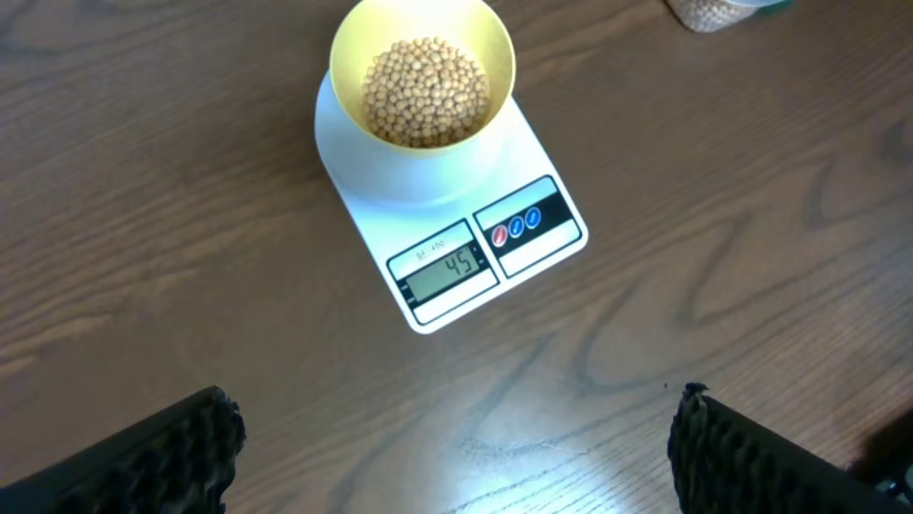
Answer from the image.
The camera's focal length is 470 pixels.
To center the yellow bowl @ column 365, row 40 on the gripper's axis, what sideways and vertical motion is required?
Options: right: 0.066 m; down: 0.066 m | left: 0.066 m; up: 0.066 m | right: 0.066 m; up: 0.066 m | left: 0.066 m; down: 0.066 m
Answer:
left: 0.066 m; up: 0.066 m
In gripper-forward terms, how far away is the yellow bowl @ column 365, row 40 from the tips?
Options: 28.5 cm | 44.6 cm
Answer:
28.5 cm
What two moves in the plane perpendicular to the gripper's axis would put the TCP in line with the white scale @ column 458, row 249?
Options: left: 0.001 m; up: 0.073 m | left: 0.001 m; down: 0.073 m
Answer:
left: 0.001 m; down: 0.073 m
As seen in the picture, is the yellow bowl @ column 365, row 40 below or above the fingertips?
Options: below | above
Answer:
above
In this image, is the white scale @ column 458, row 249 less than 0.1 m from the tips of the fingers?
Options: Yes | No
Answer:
No
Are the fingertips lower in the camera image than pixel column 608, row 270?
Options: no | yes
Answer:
yes
